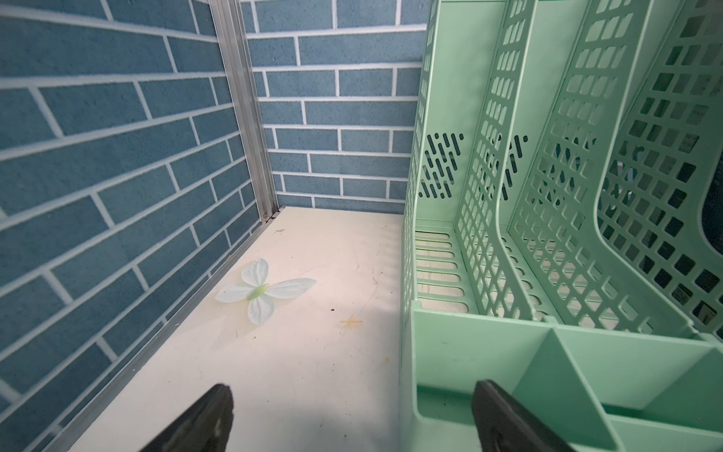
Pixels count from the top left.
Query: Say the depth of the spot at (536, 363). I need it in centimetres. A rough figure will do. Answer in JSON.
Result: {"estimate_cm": 16}
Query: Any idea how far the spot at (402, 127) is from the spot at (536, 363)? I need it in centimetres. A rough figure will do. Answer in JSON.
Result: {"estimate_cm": 37}
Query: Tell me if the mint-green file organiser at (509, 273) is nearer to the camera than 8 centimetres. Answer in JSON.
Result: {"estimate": false}
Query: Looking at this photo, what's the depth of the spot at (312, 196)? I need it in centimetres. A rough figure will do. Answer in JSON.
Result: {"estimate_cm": 53}
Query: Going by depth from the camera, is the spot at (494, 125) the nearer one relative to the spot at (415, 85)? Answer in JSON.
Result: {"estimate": true}
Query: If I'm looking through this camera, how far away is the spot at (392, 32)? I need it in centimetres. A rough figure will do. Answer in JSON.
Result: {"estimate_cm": 36}
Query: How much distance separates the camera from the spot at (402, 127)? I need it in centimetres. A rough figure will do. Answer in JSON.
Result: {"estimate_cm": 43}
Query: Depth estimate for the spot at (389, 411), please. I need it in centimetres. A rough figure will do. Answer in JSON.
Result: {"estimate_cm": 20}
